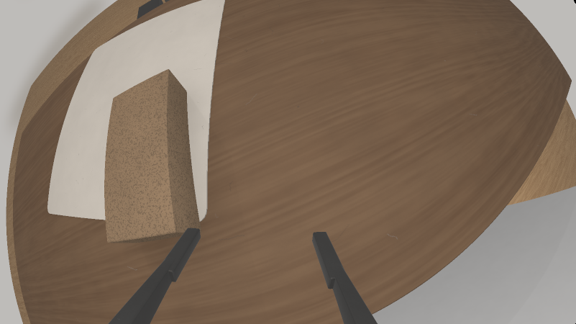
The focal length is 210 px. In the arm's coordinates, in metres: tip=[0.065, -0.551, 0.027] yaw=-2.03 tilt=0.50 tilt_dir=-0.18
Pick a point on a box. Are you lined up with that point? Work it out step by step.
Box: at (149, 163)
Spot straight below the gripper: (264, 235)
Offset right in the image ≈ -0.077 m
Offset up in the image ≈ 0.045 m
Image right, in the arm's axes = (cos(yaw), sin(yaw)) = (cos(-2.03), sin(-2.03)) = (-0.443, -0.896)
Image up, in the arm's axes = (-sin(yaw), cos(yaw)) = (0.896, -0.443)
Move = offset right × image right + offset up × image up = -0.077 × (-0.443, -0.896) + 0.045 × (0.896, -0.443) = (0.074, 0.049) m
Goal = tip + move = (0.065, -0.551) + (0.074, 0.049) = (0.139, -0.502) m
Distance to move = √(0.074² + 0.049²) = 0.089 m
Lined up (within 0.02 m)? 0.089 ≥ 0.02, so no
